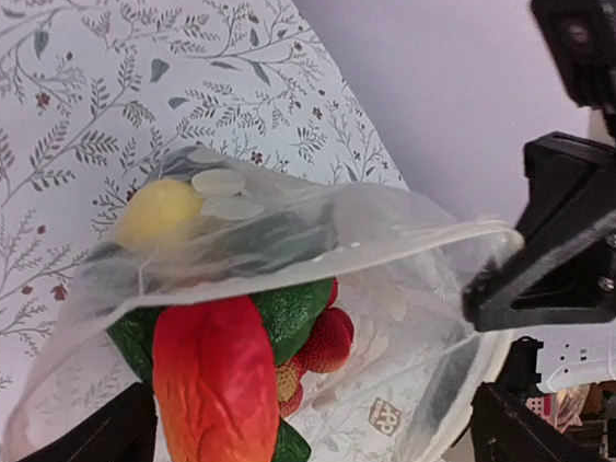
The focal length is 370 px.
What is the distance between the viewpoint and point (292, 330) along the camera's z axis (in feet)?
0.57

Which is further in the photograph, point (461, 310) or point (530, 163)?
point (530, 163)

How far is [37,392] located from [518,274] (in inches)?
11.16

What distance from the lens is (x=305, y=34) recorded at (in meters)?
0.49

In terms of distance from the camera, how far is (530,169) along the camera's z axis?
16.0 centimetres

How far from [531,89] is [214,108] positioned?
0.42 m

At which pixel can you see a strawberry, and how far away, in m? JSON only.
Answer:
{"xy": [327, 339], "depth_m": 0.211}

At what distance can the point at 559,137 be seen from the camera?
0.15 m

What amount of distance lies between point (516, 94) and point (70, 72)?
0.54 meters

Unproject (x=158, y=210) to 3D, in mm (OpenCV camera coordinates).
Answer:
(-76, -10, 180)

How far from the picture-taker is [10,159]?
21.2 centimetres

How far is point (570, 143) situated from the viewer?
140 mm

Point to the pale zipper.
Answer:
(327, 264)

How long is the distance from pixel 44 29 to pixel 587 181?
1.304ft

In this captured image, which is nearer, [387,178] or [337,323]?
[337,323]

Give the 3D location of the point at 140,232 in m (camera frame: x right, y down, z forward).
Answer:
(-0.085, 0.001, 0.178)

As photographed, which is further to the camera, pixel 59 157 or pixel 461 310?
pixel 59 157

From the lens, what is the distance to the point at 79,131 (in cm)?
25.3

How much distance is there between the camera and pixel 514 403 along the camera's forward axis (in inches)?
3.04
